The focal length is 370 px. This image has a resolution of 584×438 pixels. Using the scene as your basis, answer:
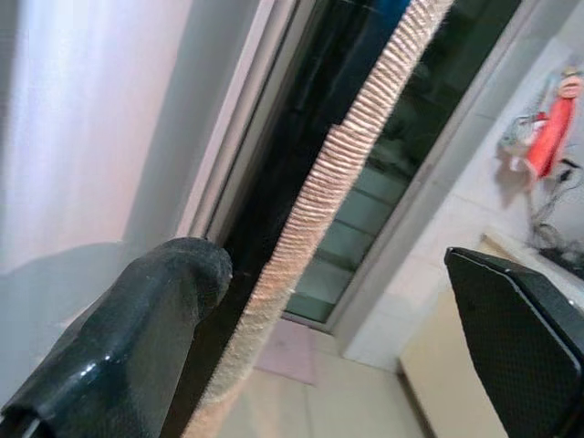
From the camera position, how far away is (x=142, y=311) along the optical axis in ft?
0.205

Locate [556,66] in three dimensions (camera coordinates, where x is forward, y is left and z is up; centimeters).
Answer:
(89.5, -63.2, 37.5)

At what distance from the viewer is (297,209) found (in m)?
0.091

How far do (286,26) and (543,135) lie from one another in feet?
3.430

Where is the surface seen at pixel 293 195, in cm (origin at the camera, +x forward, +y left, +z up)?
(9.1, 0.1, 0.6)

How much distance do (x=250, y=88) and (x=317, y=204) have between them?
0.035m

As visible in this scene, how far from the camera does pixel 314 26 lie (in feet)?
0.270

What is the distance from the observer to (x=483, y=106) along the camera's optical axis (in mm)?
980

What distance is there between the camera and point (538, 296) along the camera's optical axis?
0.071m

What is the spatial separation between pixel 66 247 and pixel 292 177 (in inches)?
2.87

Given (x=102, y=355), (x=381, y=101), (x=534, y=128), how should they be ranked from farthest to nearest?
(x=534, y=128), (x=381, y=101), (x=102, y=355)

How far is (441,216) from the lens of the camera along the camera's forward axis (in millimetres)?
1029

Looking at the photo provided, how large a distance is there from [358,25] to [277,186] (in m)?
0.040

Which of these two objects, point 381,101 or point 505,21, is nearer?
point 381,101

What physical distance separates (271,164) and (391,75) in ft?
0.112

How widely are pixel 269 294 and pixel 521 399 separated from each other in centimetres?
6.0

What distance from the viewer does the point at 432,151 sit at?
42.87 inches

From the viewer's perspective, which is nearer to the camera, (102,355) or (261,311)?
(102,355)

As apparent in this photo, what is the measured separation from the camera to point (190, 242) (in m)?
0.090

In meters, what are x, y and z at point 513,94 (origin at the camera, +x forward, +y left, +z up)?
(0.919, -0.541, 0.314)

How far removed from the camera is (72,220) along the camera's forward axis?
0.105 meters

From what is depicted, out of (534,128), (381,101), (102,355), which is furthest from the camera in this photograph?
(534,128)

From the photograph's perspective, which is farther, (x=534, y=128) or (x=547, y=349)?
(x=534, y=128)
